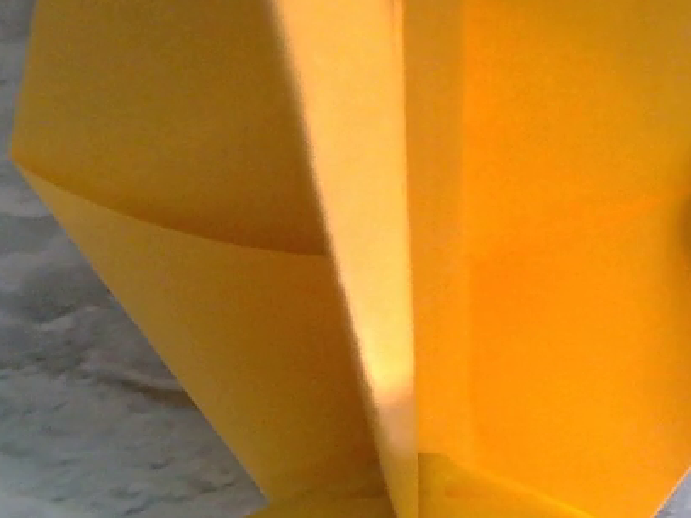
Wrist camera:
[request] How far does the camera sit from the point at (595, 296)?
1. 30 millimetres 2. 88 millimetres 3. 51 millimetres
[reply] 2
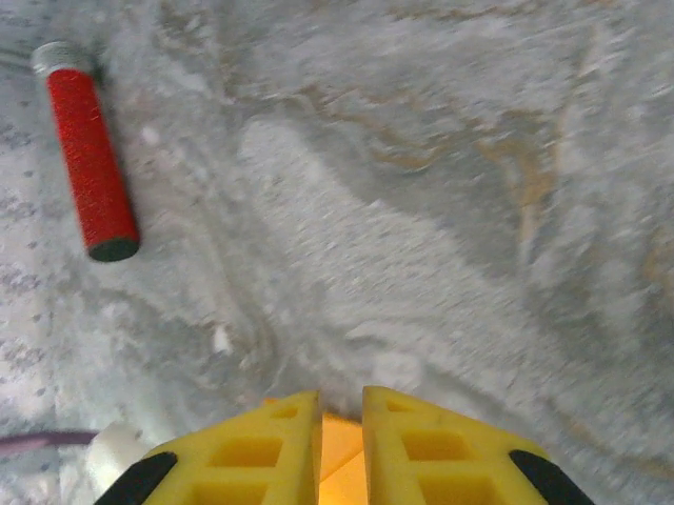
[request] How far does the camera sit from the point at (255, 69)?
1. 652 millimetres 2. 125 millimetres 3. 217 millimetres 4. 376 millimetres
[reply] 3
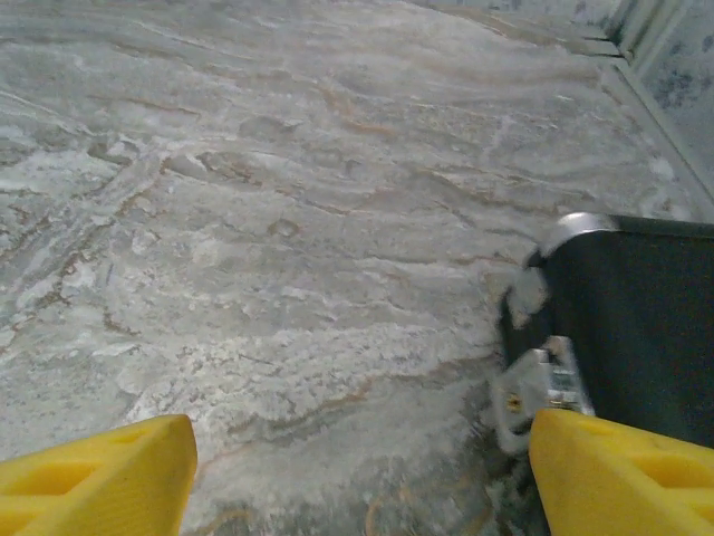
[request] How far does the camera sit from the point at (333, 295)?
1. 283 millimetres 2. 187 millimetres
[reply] 2
